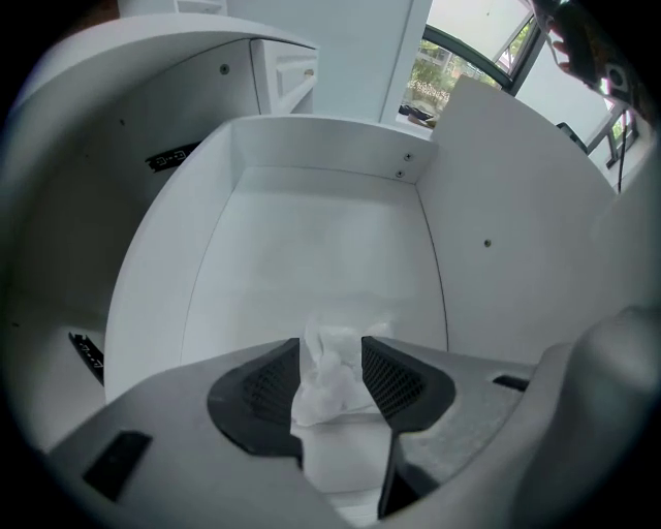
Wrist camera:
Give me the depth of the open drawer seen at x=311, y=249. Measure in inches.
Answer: That's 6.6 in.
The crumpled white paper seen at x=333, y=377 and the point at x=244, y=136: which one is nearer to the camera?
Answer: The crumpled white paper seen at x=333, y=377 is closer.
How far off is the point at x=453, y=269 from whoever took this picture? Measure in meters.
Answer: Looks like 0.151 m.
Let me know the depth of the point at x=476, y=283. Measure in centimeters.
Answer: 11.9 cm from the camera.
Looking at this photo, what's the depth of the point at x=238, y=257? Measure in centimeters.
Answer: Roughly 15.7 cm.
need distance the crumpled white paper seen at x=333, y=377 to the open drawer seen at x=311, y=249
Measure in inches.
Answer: Estimated: 5.0 in.
